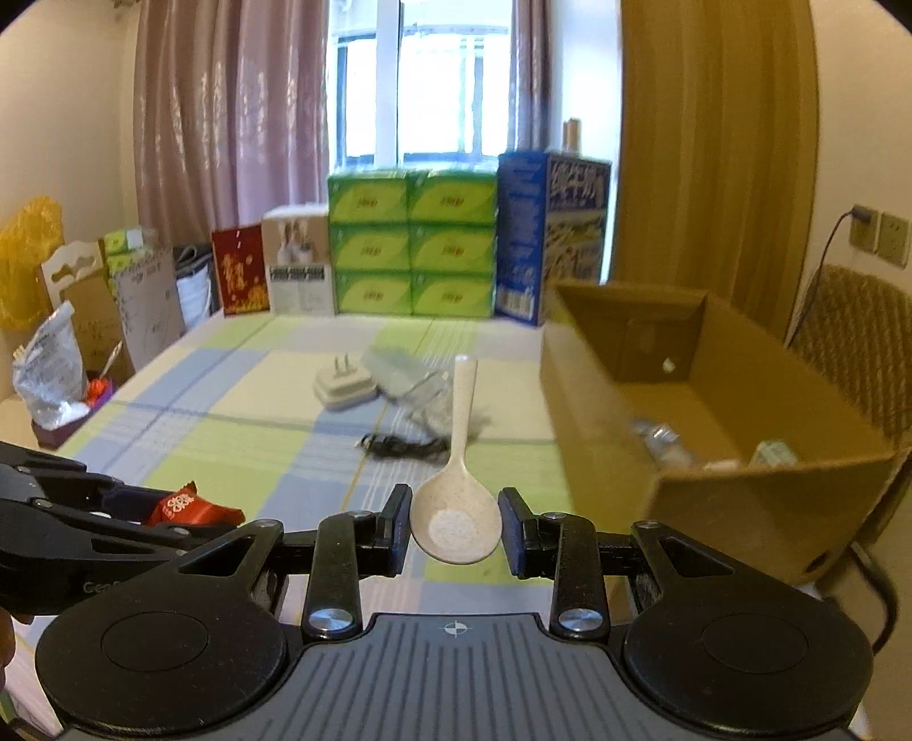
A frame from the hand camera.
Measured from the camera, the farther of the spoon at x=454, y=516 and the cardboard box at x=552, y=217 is the cardboard box.
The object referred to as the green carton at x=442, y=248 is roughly 132 mm long.
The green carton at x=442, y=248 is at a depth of 639 mm.
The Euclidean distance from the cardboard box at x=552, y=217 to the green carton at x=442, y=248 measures 178 mm.
